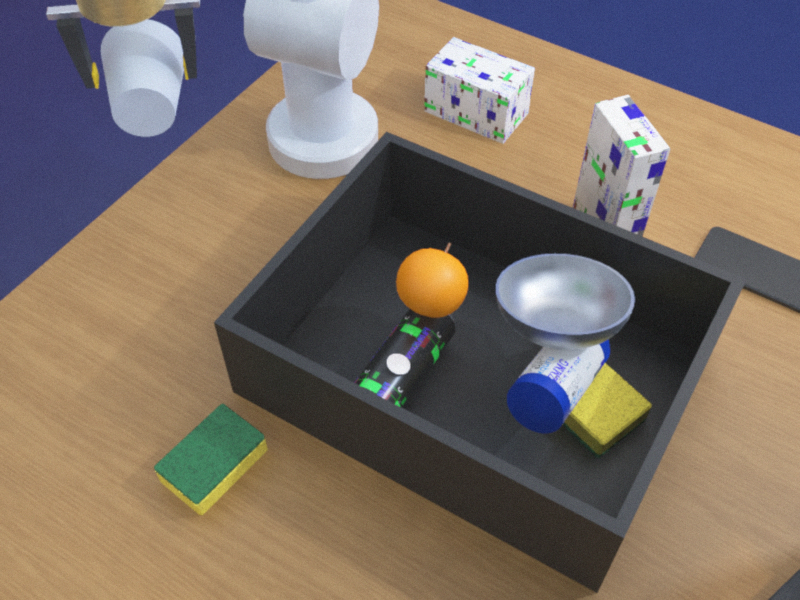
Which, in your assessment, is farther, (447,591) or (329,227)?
(329,227)

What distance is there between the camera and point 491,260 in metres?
1.023

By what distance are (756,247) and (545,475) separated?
38.8 centimetres

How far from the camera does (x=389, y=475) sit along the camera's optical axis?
85.5cm

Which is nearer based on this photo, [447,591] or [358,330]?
[447,591]

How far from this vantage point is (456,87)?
1.121 m

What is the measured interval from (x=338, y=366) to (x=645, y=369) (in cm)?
31.6

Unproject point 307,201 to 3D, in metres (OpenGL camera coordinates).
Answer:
(-0.111, 0.118, -1.083)

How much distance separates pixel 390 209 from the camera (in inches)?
41.57

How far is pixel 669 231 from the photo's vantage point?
1054mm

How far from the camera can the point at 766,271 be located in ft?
3.301

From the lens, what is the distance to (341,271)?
100.5cm

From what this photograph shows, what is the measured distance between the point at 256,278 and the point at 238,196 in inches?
10.28

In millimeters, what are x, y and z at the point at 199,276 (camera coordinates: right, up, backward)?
(-224, 26, -1013)

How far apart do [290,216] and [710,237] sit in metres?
0.487

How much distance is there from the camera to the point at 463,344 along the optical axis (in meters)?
0.952

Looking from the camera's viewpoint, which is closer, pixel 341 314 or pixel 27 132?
pixel 341 314
